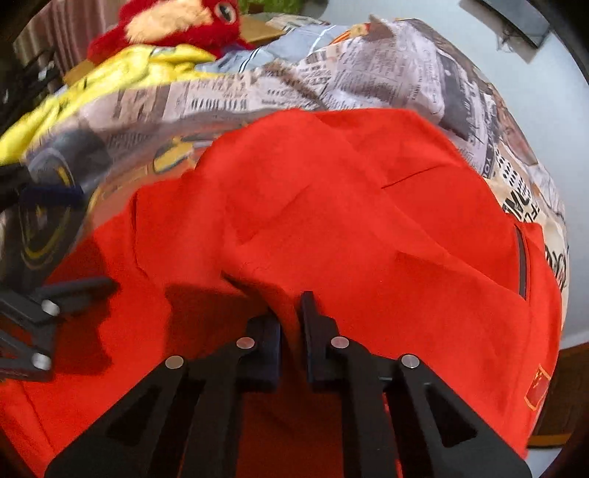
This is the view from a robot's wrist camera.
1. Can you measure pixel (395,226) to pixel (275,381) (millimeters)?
134 millimeters
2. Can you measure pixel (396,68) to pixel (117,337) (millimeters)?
387 millimeters
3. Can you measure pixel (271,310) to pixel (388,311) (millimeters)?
67 millimeters
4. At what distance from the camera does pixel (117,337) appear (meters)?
0.090 meters
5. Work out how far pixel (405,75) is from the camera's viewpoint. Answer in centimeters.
20.6 centimeters
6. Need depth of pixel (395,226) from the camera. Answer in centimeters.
15.2 centimeters
